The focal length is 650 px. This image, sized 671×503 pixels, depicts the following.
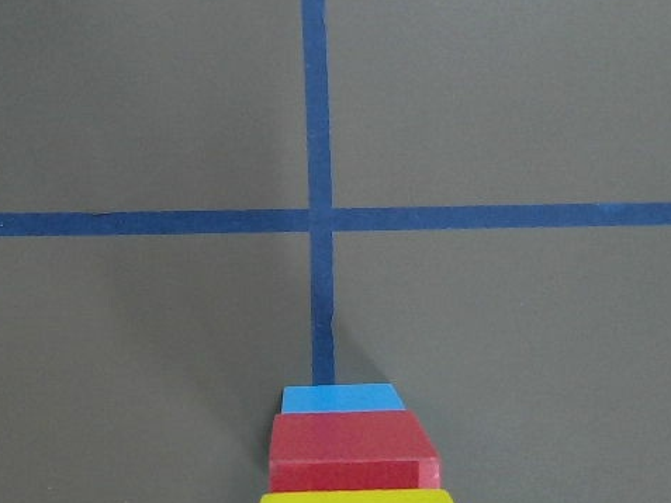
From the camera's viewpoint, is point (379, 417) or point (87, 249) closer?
point (379, 417)

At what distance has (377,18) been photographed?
10.98 inches

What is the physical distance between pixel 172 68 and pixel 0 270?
114mm

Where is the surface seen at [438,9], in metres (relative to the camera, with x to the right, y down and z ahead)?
(0.043, -0.103, 0.280)

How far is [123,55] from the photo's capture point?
275 millimetres

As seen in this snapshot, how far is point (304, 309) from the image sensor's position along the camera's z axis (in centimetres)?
28.4

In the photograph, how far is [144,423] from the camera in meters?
0.284

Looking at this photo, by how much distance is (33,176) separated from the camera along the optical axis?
0.276 m

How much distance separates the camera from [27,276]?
10.93 inches

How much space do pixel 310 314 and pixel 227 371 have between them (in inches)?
1.75

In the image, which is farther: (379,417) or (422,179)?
(422,179)

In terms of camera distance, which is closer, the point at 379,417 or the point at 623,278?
the point at 379,417

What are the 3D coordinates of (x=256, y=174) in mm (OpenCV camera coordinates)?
(-34, -33, 280)

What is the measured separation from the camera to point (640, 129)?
0.287 m

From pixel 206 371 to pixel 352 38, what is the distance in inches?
6.17

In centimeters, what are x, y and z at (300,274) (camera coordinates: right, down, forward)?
(-1.5, 1.0, 28.3)

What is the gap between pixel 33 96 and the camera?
10.77 inches

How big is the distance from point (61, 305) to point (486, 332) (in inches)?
7.31

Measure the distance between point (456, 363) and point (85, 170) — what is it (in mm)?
181

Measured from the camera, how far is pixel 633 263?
290 millimetres

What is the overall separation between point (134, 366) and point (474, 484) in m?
0.160
